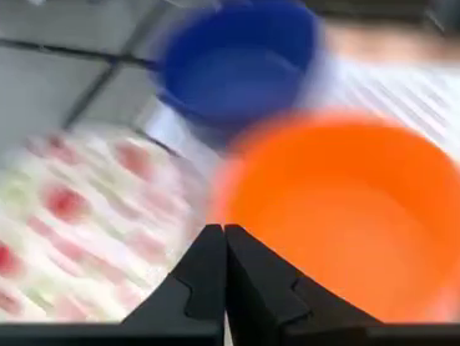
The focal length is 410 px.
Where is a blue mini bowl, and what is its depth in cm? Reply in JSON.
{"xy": [239, 55], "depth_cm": 33.9}
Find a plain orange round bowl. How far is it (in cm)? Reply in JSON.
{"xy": [355, 199], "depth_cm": 24.1}
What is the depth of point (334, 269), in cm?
22.5
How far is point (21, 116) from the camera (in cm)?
210.6
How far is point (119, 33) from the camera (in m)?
2.390
